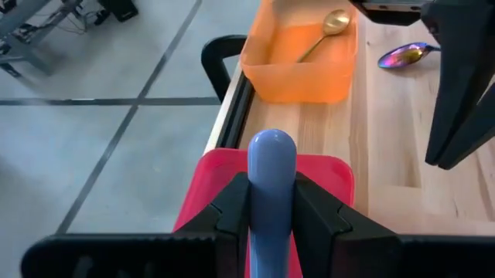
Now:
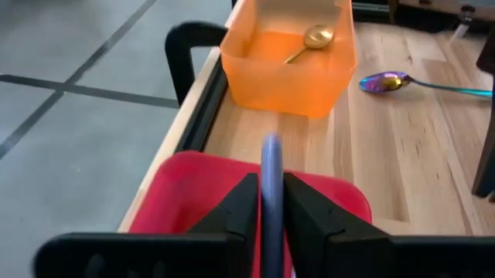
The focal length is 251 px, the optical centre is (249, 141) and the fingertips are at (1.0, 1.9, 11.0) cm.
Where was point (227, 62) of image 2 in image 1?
[246, 70]
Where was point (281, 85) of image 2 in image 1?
[296, 80]
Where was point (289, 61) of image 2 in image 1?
[307, 54]
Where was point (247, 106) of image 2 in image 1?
[272, 101]
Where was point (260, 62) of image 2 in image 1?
[275, 64]
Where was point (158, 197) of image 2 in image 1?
[198, 189]
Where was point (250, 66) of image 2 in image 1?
[267, 70]
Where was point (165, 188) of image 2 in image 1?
[204, 180]
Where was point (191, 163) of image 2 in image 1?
[223, 158]
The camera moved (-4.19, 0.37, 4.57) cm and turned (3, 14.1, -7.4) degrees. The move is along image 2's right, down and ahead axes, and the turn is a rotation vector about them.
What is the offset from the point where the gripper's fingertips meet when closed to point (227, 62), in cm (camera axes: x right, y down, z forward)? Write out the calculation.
Match in image 1: (246, 70)
Lens distortion: small
With the camera's turn undone = (246, 70) rotated by (-3, -14.1, 7.4) degrees = (192, 78)
Parallax in x = 192 − 227 = -35 px
Pixels from centre = 192 − 249 = -57 px
Depth = (focal length × move right − pixels from centre × move ahead) / parallax = (251 × (-4.19) − (-57) × 4.57) / (-35) = (-1051.69 − (-260.49)) / (-35) = -791.2 / (-35) = 22.6 cm
Right of the camera = (x − centre x) × depth / focal length = (227 − 249) × 22.6 / 251 = -2.0 cm
Down from the camera = (y − centre y) × depth / focal length = (62 − 141) × 22.6 / 251 = -7.1 cm
Offset = (right, down, depth) − fingertips = (-2.0, -7.1, 22.6) − (1.0, 1.9, 11.0) = (-3.0, -9.0, 11.6) cm
Between the fingers? no
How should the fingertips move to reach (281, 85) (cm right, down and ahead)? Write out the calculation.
Match in image 1: (296, 80)
Lens distortion: small
With the camera's turn undone = (296, 80) rotated by (-3, -14.1, 7.4) degrees = (240, 97)
Parallax in x = 240 − 281 = -41 px
Pixels from centre = 240 − 249 = -9 px
Depth = (focal length × move right − pixels from centre × move ahead) / parallax = (251 × (-4.19) − (-9) × 4.57) / (-41) = (-1051.69 − (-41.13)) / (-41) = -1010.56 / (-41) = 24.6 cm
Right of the camera = (x − centre x) × depth / focal length = (281 − 249) × 24.6 / 251 = 3.1 cm
Down from the camera = (y − centre y) × depth / focal length = (85 − 141) × 24.6 / 251 = -5.5 cm
Offset = (right, down, depth) − fingertips = (3.1, -5.5, 24.6) − (1.0, 1.9, 11.0) = (2.1, -7.4, 13.6) cm
Between the fingers? no
